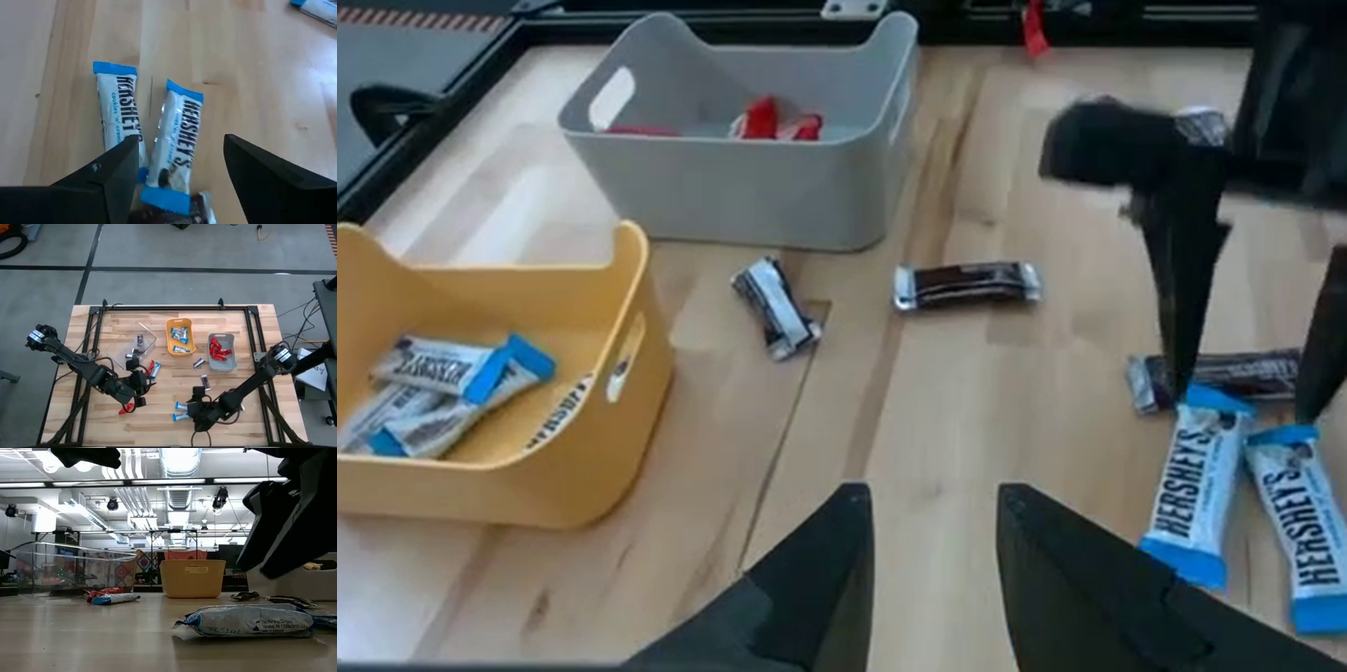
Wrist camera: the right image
L/R offset to the dark bar @ (1224, 379)	15 cm right
gripper advance to level with the dark bar @ (1224, 379)	22 cm
